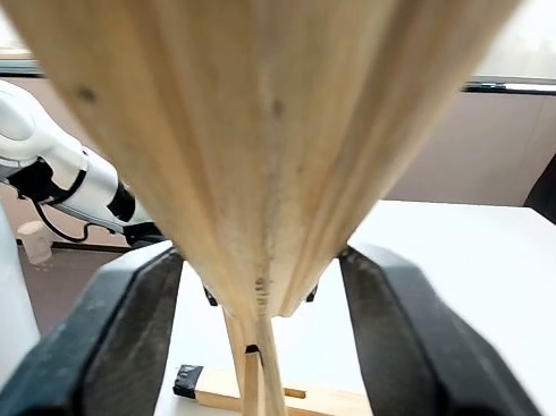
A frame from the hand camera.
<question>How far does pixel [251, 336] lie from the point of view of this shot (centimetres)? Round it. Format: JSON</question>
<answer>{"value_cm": 12}</answer>
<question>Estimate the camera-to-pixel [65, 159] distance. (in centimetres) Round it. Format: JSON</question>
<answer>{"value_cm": 34}</answer>
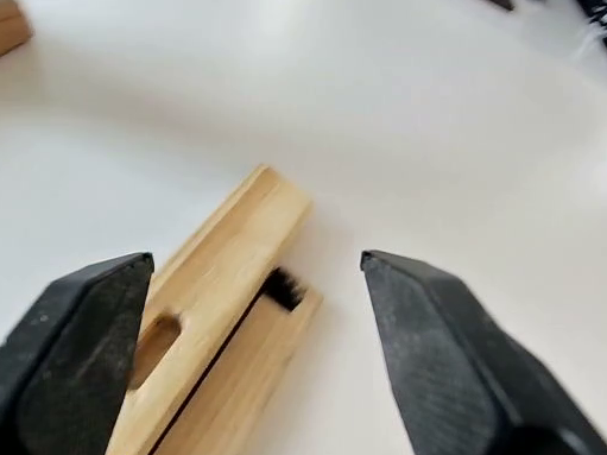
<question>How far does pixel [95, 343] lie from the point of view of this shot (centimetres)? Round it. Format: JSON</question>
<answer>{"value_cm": 7}</answer>
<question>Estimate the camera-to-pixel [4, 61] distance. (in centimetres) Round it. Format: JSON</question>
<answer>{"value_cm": 17}</answer>
